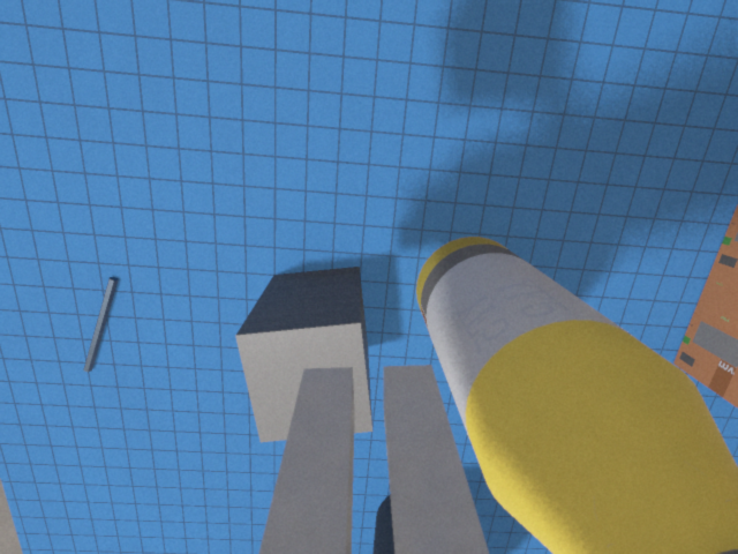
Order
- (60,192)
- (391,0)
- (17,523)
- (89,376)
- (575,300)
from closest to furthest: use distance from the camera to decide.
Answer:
(575,300)
(391,0)
(60,192)
(89,376)
(17,523)

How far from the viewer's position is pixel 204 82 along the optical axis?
160 millimetres

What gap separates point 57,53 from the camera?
0.510 ft

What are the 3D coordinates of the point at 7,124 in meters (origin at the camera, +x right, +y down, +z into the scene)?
(-0.154, -0.065, 0.163)

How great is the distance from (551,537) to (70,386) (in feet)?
0.772

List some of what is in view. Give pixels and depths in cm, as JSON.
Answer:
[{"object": "block", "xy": [302, 338], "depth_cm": 13.0}, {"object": "bottle", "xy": [575, 412], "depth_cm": 7.6}]

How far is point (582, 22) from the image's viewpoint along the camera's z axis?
157 mm

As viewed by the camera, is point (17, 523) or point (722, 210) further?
point (17, 523)

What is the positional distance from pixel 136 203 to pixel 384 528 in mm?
214

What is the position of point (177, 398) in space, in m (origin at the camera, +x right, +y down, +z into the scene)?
(-0.105, 0.067, 0.210)

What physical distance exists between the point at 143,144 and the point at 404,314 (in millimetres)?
143

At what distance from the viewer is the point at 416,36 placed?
0.157 m

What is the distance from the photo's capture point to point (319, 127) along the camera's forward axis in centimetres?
16.7

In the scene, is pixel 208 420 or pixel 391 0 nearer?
pixel 391 0

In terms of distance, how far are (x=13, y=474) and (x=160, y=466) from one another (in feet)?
0.281

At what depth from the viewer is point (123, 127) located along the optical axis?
0.165 metres

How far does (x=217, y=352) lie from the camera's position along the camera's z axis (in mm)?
202

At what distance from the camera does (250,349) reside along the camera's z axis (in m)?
0.131
